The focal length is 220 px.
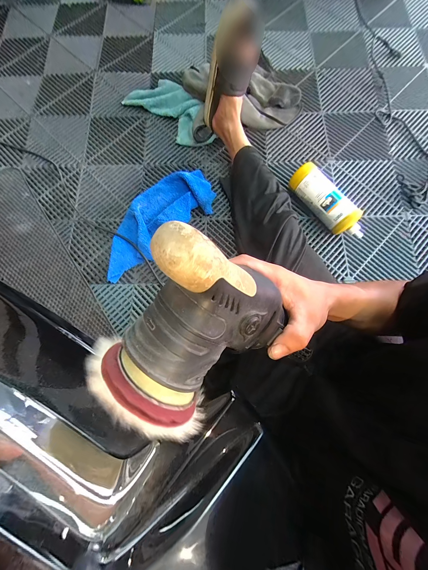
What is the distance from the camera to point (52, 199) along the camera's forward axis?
68.1 centimetres

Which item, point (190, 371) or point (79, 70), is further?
point (79, 70)

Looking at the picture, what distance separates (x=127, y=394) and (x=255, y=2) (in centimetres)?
139.0

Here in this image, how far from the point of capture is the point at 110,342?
0.199m

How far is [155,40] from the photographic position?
2.701 feet

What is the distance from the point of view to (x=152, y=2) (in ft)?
2.853

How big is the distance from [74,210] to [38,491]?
0.704 m

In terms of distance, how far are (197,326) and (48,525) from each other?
17.6 centimetres

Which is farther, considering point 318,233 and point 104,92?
point 104,92

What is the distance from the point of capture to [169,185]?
660 millimetres

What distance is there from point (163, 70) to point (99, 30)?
32.0 cm

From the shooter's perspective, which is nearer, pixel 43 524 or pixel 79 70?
pixel 43 524

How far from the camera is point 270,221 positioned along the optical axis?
1.816 ft

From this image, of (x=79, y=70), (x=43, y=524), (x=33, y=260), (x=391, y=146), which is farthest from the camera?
(x=79, y=70)

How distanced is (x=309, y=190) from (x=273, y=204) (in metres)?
0.115

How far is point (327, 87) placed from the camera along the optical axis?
0.757 m

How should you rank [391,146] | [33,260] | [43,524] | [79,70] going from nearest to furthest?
[43,524] → [33,260] → [391,146] → [79,70]

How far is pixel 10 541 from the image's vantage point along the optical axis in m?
0.146

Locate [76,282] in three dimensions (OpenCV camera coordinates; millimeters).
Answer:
(-377, -8, 616)

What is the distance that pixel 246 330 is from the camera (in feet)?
0.576

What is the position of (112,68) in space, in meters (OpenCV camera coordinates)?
(-0.361, -0.772, 0.799)

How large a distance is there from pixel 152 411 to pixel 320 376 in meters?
0.342

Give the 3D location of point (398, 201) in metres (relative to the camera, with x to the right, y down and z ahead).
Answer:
(0.545, -0.249, 0.665)
